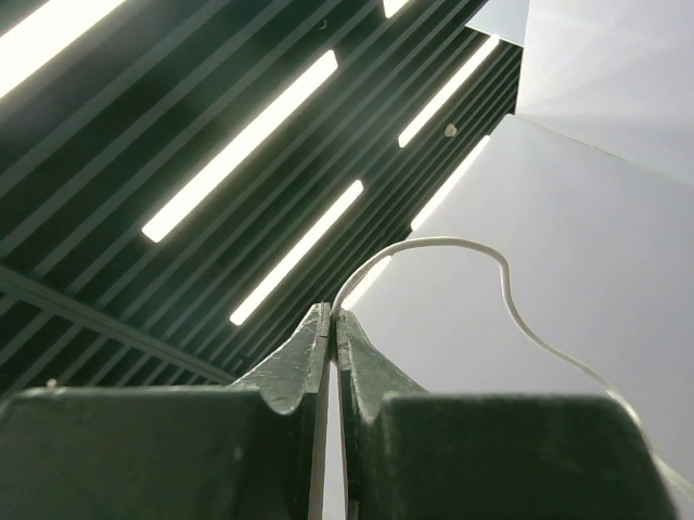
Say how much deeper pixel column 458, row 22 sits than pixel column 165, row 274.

0.78 m

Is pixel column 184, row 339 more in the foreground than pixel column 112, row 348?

no

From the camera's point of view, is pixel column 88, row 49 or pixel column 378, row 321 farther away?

pixel column 88, row 49

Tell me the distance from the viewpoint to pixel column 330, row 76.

2.07 m

